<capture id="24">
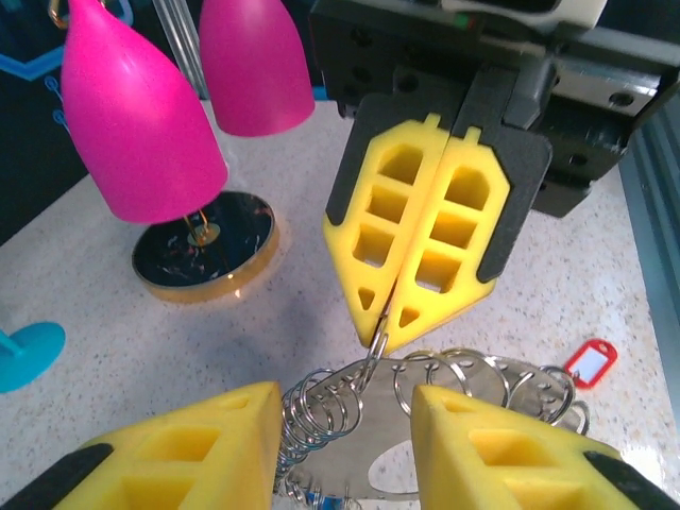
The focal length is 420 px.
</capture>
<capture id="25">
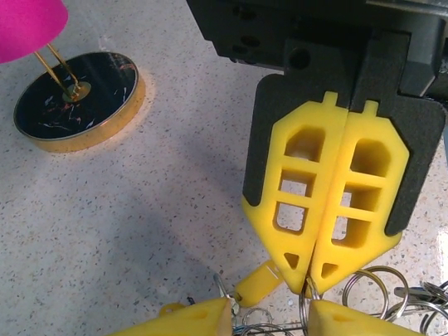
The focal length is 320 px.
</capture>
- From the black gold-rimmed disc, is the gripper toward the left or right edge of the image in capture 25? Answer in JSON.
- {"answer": "right"}
